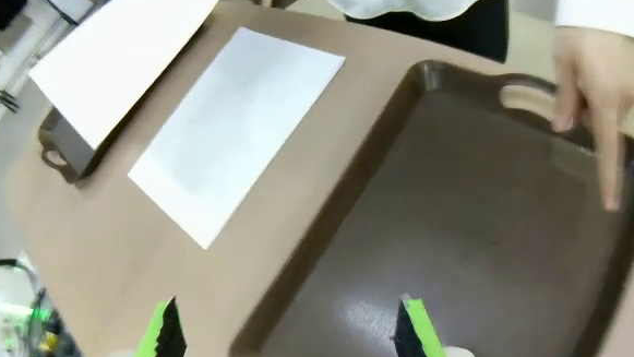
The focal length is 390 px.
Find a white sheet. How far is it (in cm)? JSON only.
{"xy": [208, 155], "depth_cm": 51.8}
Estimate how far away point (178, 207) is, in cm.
50.3
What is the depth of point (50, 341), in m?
0.681
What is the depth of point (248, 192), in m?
0.465
